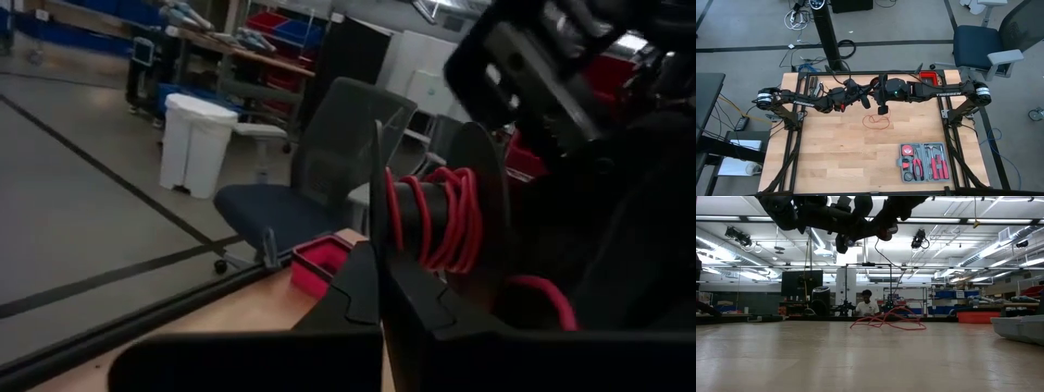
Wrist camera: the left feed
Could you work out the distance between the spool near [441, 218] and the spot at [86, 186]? 2.49 m
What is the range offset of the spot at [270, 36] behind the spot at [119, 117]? 1.31 m
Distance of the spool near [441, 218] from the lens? 0.12 m
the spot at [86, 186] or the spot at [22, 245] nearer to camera The spot at [22, 245]
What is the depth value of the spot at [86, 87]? 3.87 m
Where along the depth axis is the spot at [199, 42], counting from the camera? 3.12 m
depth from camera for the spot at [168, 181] 2.39 m
